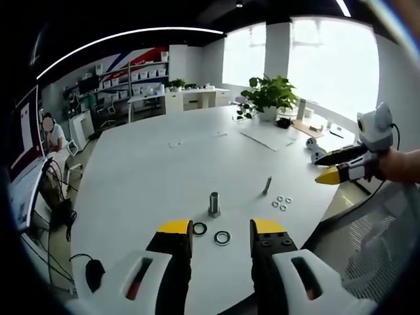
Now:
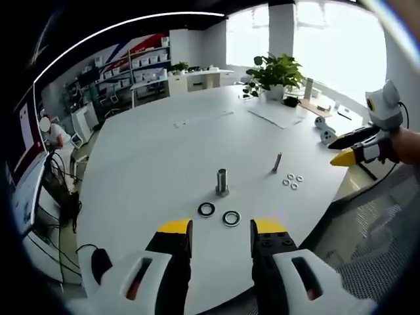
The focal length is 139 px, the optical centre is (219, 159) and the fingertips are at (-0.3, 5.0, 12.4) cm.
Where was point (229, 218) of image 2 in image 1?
[221, 238]
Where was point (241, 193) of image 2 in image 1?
[232, 214]
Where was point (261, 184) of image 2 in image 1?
[251, 206]
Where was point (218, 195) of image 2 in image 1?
[210, 215]
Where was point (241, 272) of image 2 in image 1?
[239, 281]
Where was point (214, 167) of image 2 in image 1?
[207, 188]
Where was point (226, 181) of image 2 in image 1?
[218, 203]
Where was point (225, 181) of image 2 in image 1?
[217, 203]
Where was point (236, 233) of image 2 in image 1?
[228, 251]
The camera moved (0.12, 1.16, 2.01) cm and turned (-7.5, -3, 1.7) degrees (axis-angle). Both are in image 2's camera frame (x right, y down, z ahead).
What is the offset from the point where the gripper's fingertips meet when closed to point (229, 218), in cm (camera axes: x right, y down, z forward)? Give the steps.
In image 1: (221, 238)
Lens distortion: too large to triangulate
Estimated depth ~ 26.3 cm
Right of the camera ~ 2.1 cm
Down from the camera ~ 12.0 cm
Offset = (right, down, depth) - fingertips = (2.1, 12.0, 26.3) - (-0.3, 5.0, 12.4) = (2.4, 7.0, 13.9) cm
Between the fingers? no
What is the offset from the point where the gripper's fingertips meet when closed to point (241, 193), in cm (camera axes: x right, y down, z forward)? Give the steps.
In image 1: (232, 214)
Lens distortion: small
Without the rotation = (232, 214) rotated by (7.5, 3, -1.7) degrees = (240, 194)
Shift in x = 240 - 241 = -1 px, too small to triangulate
Estimated depth ~ 31.1 cm
Right of the camera = (x - centre x) * depth / focal length = (241 - 219) * 31.1 / 139 = 4.9 cm
Down from the camera = (y - centre y) * depth / focal length = (193 - 159) * 31.1 / 139 = 7.6 cm
Offset = (right, down, depth) - fingertips = (4.9, 7.6, 31.1) - (-0.3, 5.0, 12.4) = (5.2, 2.6, 18.7) cm
Between the fingers? no
